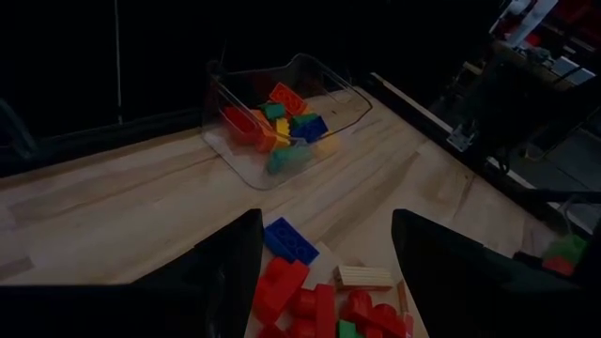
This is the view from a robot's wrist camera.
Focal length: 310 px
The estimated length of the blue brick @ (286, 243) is six centimetres.
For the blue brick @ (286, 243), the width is four centimetres.
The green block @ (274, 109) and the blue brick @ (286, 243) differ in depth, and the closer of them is the blue brick.
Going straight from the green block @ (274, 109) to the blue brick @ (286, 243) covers twenty-six centimetres.
